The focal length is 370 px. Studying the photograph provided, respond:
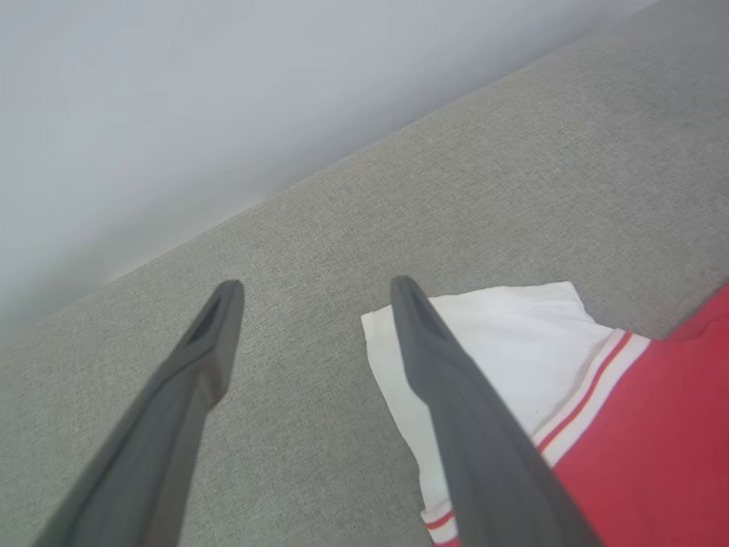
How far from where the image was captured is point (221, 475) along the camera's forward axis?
227 mm

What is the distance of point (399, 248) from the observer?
285 millimetres

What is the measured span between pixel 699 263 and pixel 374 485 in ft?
0.859

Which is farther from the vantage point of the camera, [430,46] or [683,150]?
[430,46]

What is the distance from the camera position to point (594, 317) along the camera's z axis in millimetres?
249

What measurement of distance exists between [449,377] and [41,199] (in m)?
0.454

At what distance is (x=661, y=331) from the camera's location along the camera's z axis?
0.798 feet

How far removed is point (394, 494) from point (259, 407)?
0.323 feet

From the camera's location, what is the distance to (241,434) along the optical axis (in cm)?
23.6

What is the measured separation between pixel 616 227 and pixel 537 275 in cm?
7.3

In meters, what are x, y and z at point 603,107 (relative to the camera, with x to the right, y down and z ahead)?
(0.212, -0.148, 0.332)

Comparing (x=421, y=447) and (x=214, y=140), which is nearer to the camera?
(x=421, y=447)

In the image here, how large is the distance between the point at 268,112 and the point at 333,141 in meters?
0.107

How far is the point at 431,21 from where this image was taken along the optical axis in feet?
1.375

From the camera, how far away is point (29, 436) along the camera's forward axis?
9.87 inches

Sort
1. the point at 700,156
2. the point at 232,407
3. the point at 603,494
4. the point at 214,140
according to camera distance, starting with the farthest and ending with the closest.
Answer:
the point at 214,140, the point at 700,156, the point at 232,407, the point at 603,494

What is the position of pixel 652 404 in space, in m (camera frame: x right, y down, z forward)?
(0.169, 0.077, 0.225)

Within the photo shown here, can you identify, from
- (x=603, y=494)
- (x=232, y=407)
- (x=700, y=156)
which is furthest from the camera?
(x=700, y=156)

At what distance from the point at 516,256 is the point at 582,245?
0.047 meters

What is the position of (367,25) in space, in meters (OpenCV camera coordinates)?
(0.004, -0.264, 0.382)

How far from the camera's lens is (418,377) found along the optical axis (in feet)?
0.271

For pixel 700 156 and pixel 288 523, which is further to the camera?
pixel 700 156

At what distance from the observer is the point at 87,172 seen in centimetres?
35.1
